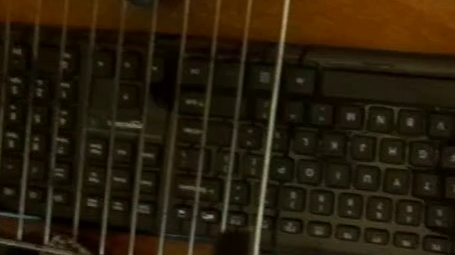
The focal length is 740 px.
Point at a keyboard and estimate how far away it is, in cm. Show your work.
Position in the image: (452, 161)
Endpoints: (291, 254), (315, 46)
Apparent span = √((315 - 291)² + (254 - 46)²) = 209 px
Real span ≈ 13.8 cm
Depth = focal length × real span / apparent span = 740 × 13.8 / 209 = 48.9 cm
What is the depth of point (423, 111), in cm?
45.9
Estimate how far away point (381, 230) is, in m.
0.467
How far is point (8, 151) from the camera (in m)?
0.527
